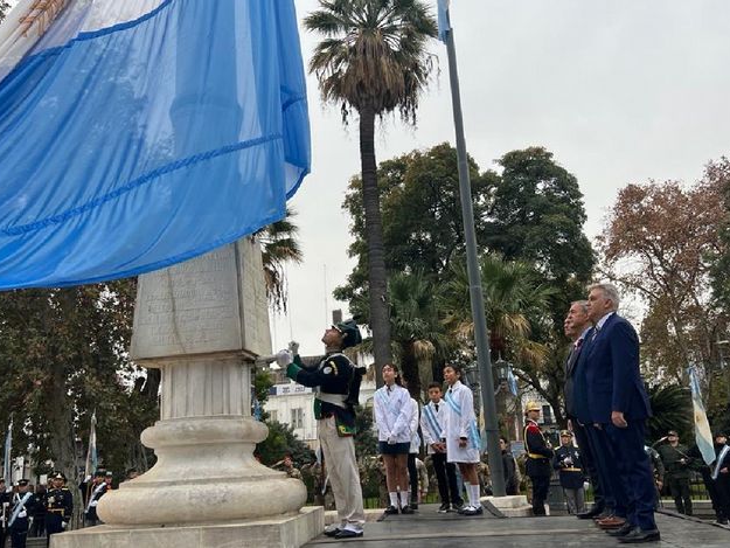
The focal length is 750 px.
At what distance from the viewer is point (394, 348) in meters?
25.6

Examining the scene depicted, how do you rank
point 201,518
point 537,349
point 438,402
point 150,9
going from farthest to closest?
point 537,349 > point 438,402 > point 150,9 > point 201,518

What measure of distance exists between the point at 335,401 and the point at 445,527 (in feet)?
5.37

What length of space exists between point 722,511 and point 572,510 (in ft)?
12.8

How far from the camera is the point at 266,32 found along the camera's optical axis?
6.40m

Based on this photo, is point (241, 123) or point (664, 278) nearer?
point (241, 123)

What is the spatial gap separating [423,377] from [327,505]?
8.71 m

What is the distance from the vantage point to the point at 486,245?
121 ft

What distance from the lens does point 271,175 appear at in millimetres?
5865

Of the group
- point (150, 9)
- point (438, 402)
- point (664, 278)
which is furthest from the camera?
point (664, 278)

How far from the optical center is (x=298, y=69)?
273 inches

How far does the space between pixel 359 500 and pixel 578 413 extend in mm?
2049

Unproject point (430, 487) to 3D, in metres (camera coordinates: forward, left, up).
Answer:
(23.10, -2.02, -6.60)

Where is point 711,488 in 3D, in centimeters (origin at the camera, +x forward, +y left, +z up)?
(1546, -714, -442)

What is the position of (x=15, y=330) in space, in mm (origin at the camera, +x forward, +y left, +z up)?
(19827, 9296, -1492)

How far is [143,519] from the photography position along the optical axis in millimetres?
5412

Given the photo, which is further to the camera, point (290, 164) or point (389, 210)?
point (389, 210)

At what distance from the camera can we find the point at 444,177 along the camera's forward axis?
3694cm

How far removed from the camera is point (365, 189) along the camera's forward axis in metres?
21.4

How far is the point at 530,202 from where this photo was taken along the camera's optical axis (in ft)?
121

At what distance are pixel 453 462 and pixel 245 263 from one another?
4078 millimetres

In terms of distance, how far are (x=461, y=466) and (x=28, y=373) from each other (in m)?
13.6

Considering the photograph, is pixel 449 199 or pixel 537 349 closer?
pixel 537 349
